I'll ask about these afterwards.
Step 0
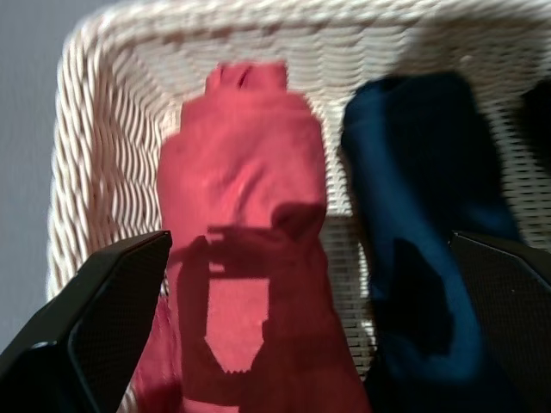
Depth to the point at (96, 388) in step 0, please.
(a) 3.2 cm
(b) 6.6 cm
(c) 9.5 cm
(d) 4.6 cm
b
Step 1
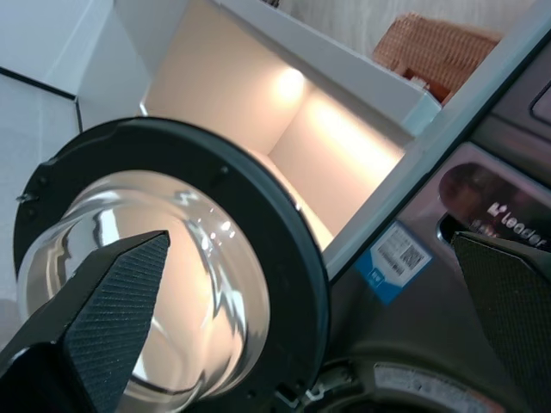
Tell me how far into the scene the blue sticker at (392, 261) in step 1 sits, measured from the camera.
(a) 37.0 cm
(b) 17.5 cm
a
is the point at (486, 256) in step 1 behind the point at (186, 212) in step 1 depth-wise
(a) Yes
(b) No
b
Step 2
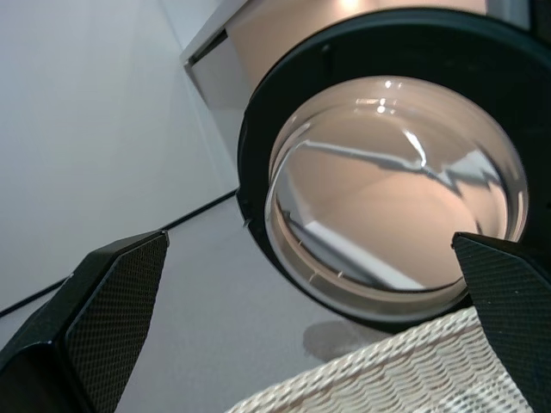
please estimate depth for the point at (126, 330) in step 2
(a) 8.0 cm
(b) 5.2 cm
a
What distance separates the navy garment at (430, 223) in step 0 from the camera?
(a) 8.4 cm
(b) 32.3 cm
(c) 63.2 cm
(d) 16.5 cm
d
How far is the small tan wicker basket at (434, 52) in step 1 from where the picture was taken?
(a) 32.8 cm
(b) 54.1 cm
b
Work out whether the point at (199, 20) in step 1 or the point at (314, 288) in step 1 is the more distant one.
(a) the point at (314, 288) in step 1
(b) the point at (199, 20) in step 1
b
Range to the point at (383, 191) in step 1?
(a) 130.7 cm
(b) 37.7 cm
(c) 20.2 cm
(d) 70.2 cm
b
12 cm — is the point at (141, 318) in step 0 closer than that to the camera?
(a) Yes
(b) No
a
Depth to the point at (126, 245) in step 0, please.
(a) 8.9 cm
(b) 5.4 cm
a
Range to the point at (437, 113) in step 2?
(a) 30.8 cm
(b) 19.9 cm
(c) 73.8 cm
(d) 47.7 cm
a
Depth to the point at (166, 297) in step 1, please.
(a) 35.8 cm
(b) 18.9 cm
a
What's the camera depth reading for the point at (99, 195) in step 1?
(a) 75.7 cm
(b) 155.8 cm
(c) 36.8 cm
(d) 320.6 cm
c
